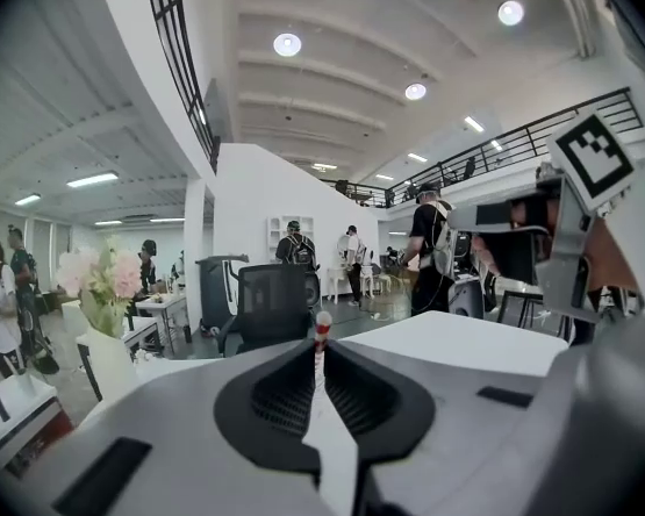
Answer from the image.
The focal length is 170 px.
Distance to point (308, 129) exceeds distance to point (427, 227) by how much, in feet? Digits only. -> 16.8
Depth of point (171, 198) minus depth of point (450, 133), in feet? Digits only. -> -5.2
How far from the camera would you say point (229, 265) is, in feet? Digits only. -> 7.4
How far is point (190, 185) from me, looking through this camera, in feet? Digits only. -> 7.9
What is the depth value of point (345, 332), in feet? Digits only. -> 8.2
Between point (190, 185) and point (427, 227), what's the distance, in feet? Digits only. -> 11.2
